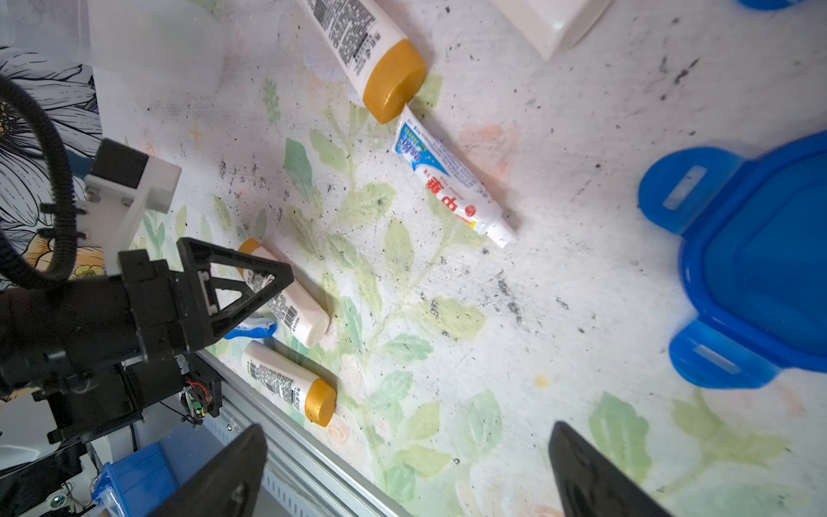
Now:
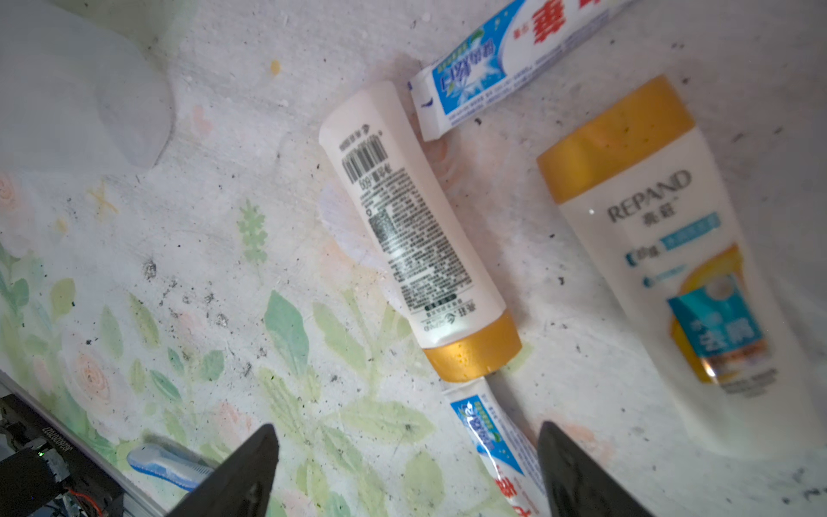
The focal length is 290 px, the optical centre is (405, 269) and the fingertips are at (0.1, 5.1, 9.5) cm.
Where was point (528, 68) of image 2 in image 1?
out of view
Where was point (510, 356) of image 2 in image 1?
[421, 79]
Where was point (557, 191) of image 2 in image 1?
out of view
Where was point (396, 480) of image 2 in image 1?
[380, 258]
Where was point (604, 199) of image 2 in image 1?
out of view
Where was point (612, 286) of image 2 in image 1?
out of view
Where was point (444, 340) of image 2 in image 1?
[368, 73]
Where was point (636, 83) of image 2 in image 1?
out of view
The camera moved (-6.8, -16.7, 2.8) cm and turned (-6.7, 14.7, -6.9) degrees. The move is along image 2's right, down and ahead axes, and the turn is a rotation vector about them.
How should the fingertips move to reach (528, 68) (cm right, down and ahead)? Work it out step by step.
Same point in image 1: out of view, so can't triangulate
Depth ≈ 10.6 cm
Right of the camera ≈ 4.5 cm
Down from the camera ≈ -6.9 cm
From the fingertips = (right, down, depth) − fingertips = (4.5, -6.9, 10.6) − (0.1, 5.1, 9.5) = (4.4, -12.0, 1.1) cm
Would the fingertips close on that exact spot? no
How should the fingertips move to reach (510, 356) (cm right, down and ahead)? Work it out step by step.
Same point in image 1: (421, 79)
Lens distortion: small
With the camera's turn undone = (421, 79) rotated by (6.7, -14.7, 6.9) degrees = (371, 23)
Disparity in y = 23 − 356 = -333 px
Pixels from centre = 23 − 269 = -246 px
Depth = (focal length × move down − pixels from centre × move ahead) / disparity = (290 × (-16.7) − (-246) × 2.8) / (-333) = (-4843 − (-688.8)) / (-333) = -4154.2 / (-333) = 12.5 cm
Right of the camera ≈ 4.5 cm
Down from the camera ≈ 3.5 cm
From the fingertips = (right, down, depth) − fingertips = (4.5, 3.5, 12.5) − (0.1, 5.1, 9.5) = (4.4, -1.6, 3.0) cm
Would the fingertips close on that exact spot? no
